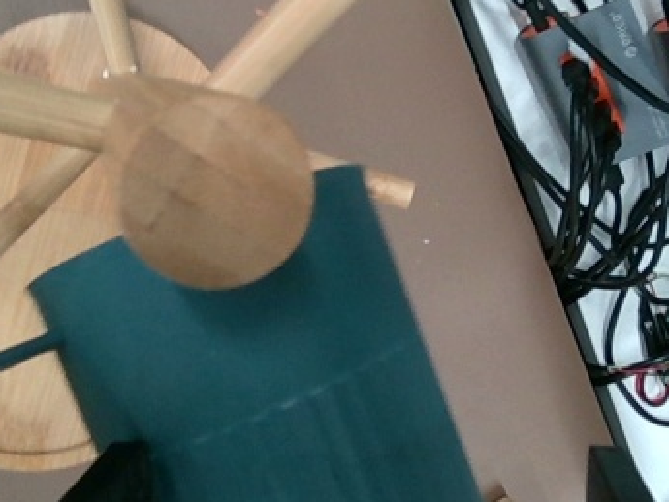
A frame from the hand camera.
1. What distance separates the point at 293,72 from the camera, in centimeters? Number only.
38.4
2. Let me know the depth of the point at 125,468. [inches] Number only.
5.8
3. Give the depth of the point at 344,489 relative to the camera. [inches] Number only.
5.8
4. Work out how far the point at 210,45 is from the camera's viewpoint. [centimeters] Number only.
36.8
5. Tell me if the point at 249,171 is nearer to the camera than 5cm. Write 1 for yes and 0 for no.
0
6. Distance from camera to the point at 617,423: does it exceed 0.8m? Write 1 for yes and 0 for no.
0
